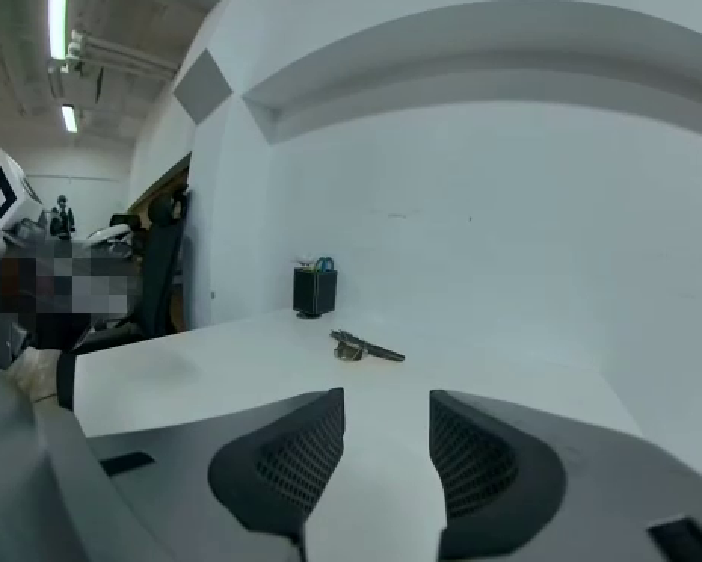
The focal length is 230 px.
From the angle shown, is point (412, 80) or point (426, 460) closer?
point (426, 460)

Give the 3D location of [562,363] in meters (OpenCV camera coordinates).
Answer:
(0.463, 0.189, 0.367)

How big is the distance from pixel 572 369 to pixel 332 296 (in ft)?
2.151

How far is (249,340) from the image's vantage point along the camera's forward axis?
1.555 feet

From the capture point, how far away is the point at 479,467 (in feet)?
0.208

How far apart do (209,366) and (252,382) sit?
0.096 meters

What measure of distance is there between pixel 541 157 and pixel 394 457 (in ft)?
1.997

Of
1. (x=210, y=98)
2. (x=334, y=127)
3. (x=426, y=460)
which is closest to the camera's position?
(x=426, y=460)

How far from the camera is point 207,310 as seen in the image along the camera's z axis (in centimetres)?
85.8

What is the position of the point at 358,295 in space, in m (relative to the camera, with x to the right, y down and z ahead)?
(0.021, 0.042, 0.664)

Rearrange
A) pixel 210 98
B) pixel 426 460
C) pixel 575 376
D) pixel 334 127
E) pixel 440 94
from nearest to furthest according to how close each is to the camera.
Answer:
pixel 426 460 → pixel 575 376 → pixel 440 94 → pixel 334 127 → pixel 210 98

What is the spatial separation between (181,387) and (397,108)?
0.788 m

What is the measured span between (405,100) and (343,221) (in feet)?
1.300

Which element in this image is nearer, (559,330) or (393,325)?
(559,330)

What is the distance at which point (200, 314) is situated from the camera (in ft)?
3.030

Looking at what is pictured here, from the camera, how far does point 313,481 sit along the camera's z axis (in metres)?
0.080

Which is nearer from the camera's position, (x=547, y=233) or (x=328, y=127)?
(x=547, y=233)

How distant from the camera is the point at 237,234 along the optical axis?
33.63 inches

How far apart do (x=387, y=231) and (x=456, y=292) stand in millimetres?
239

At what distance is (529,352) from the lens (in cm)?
41.1

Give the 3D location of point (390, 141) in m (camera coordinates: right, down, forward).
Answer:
(0.102, -0.387, 0.564)

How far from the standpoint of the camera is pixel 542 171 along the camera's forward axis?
0.363m

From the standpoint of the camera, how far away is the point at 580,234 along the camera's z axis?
331mm
